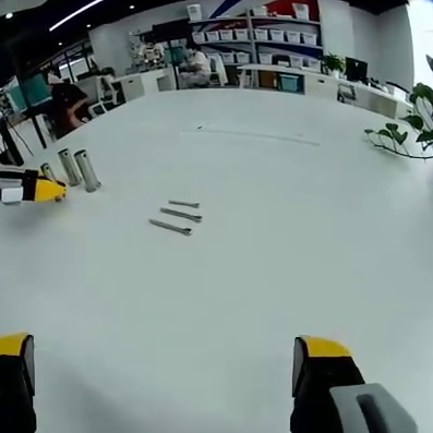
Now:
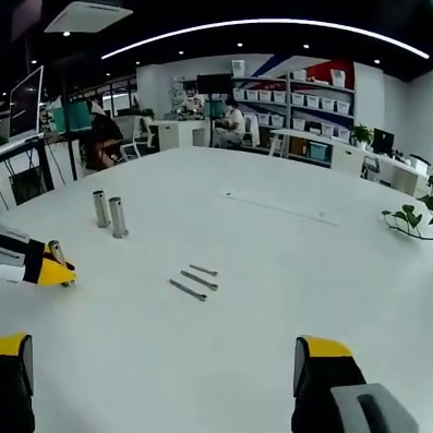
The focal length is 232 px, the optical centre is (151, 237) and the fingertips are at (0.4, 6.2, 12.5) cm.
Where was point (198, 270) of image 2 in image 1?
[178, 204]
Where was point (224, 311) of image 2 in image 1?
[209, 243]
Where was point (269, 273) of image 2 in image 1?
[254, 196]
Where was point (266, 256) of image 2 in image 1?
[249, 181]
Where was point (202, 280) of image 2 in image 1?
[184, 214]
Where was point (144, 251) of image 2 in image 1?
[119, 197]
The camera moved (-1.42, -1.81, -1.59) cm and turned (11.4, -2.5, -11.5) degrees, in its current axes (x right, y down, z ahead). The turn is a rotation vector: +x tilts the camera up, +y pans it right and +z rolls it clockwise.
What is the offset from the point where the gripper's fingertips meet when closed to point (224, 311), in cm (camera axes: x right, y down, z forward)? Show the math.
Same point in image 1: (209, 243)
Lens distortion: small
Without the rotation = (209, 243) rotated by (-11.4, 2.5, 11.5) degrees = (215, 303)
Shift in x = 215 - 224 = -9 px, too small to triangulate
Depth by eye: about 22.4 cm
Right of the camera: about 7.6 cm
Down from the camera: about 7.7 cm
Offset = (right, down, depth) - fingertips = (7.6, 7.7, 22.4) - (0.4, 6.2, 12.5) = (7.2, 1.5, 9.9) cm
Between the fingers? no
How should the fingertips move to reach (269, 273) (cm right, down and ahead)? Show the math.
Same point in image 1: (254, 196)
Lens distortion: too large to triangulate
Depth by eye: about 26.5 cm
Right of the camera: about 15.1 cm
Down from the camera: about 4.6 cm
Offset = (right, down, depth) - fingertips = (15.1, 4.6, 26.5) - (0.4, 6.2, 12.5) = (14.7, -1.6, 14.0) cm
Between the fingers? no
